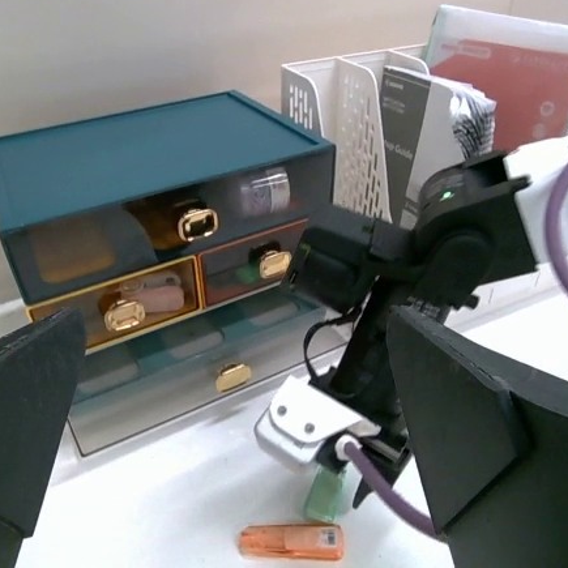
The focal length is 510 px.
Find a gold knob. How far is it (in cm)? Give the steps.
Location: (235, 375)
Opposite edges: (216, 384), (250, 367)
Size in the image = sqrt((250 - 216)^2 + (384 - 367)^2) = 38 px
Physical size: about 3.8 cm
Distance from the camera = focal length * physical size / size in the image = 510 * 3.8 / 38 = 51.0 cm
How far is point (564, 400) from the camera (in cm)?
7.7
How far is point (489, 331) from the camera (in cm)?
61.9
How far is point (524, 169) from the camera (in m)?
0.297
